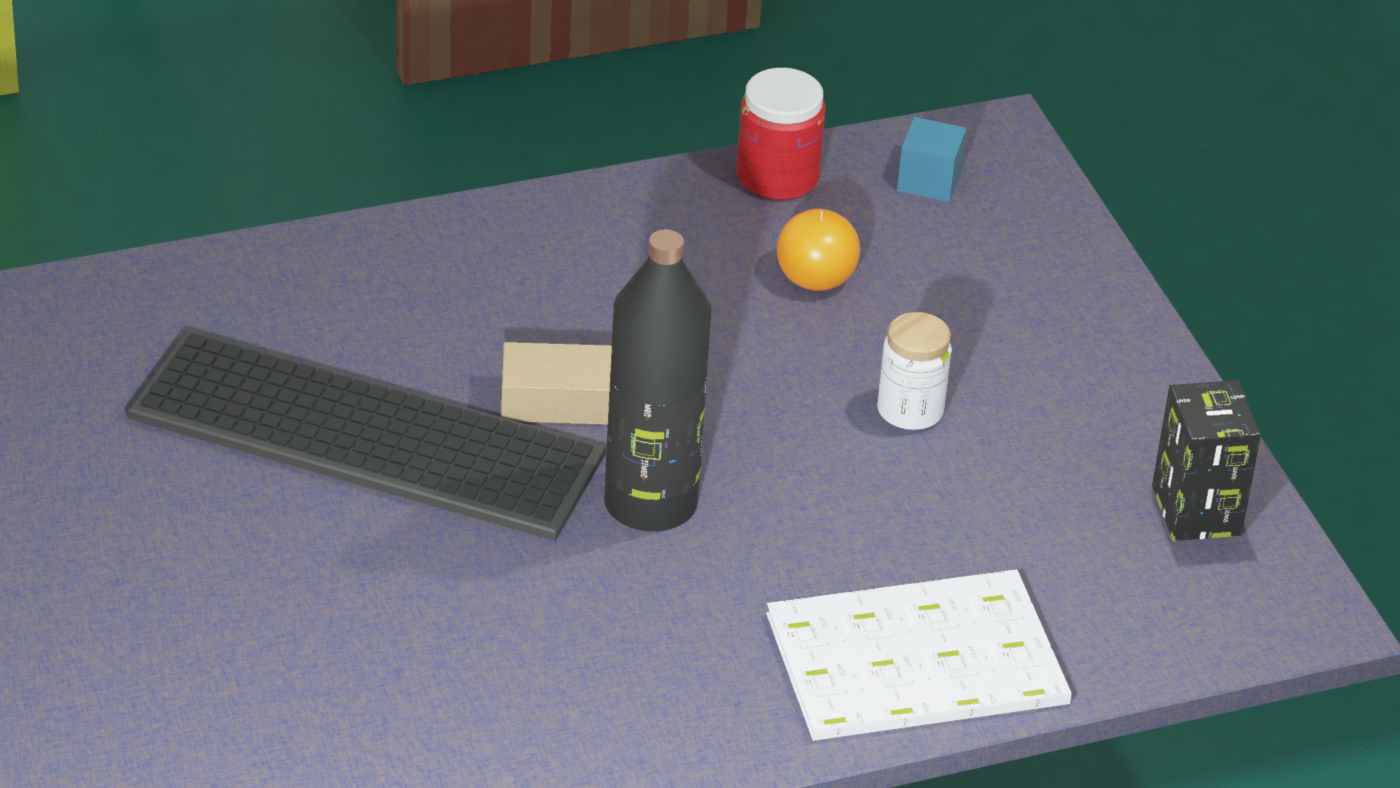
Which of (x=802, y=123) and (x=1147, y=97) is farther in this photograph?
(x=1147, y=97)

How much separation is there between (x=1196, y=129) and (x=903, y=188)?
4.660ft

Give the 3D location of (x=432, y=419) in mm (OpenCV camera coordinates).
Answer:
(-253, 24, 3737)

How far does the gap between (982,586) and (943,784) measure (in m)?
0.874

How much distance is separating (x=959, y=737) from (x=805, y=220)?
2.124ft

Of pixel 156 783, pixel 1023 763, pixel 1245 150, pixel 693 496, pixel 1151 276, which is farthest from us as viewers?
pixel 1245 150

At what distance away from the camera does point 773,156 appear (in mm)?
4003

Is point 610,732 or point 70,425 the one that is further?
point 70,425

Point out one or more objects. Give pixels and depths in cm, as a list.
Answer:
- box [1206, 460]: 362.4 cm
- cube [931, 159]: 403.0 cm

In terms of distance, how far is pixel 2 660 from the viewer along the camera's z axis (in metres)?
3.491

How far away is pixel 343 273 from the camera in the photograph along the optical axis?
392.0 centimetres

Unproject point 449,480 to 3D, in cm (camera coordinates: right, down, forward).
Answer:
(-23.3, 8.0, 367.3)

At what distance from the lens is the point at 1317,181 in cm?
532.2

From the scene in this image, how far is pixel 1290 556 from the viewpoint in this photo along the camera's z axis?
3.680m

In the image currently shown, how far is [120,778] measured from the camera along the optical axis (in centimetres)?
339.1

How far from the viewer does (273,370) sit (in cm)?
378.3

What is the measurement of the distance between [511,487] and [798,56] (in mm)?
1913

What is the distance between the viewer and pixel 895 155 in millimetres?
4112
